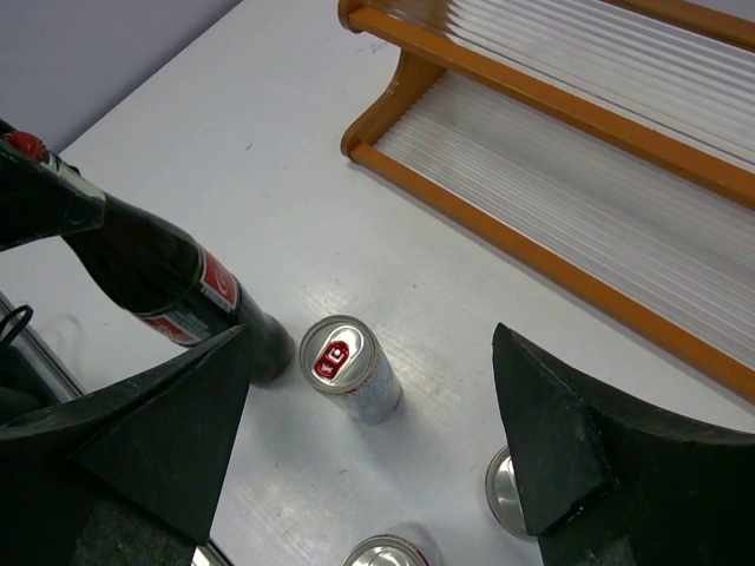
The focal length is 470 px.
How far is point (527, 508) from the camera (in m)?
0.110
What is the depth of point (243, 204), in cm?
52.5
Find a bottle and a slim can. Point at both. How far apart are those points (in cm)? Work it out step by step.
Bottle: at (143, 260), depth ≈ 25.8 cm
Slim can: at (405, 545), depth ≈ 24.6 cm
Offset in the image plane ≈ 21.1 cm
Depth offset = 25.8 − 24.6 = 1.2 cm
Distance = √(offset in the image plane² + depth offset²) = √(21.1² + 1.2²) = 21.1 cm
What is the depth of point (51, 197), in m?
0.206
